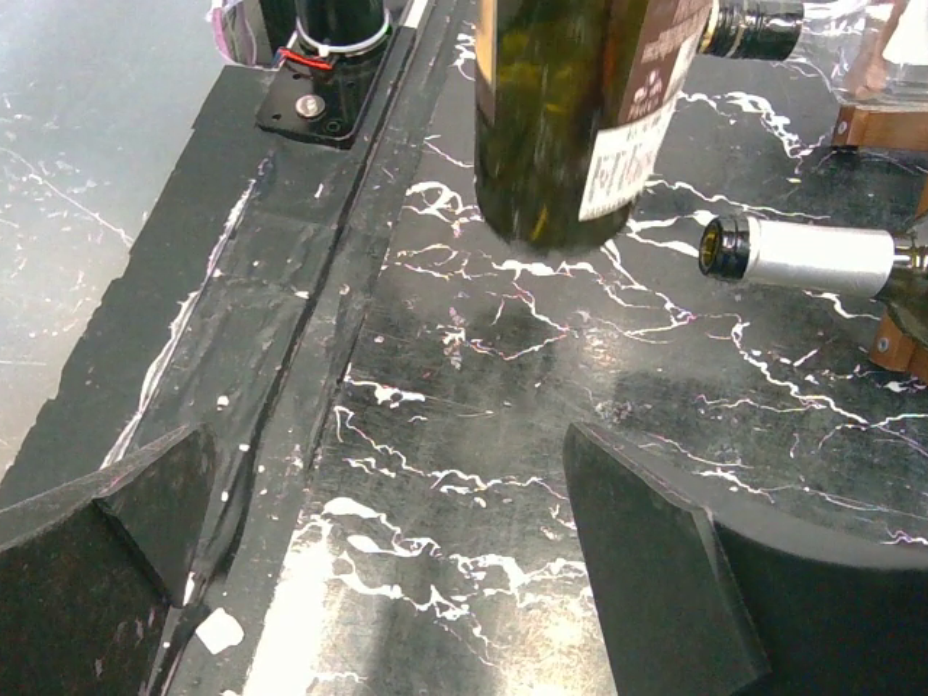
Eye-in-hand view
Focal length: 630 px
jaw tips to the wine bottle at x=885, y=50 forward along the gripper's pointing direction:
27.8 cm.
required lateral move for the wine bottle at x=885, y=50:
Right.
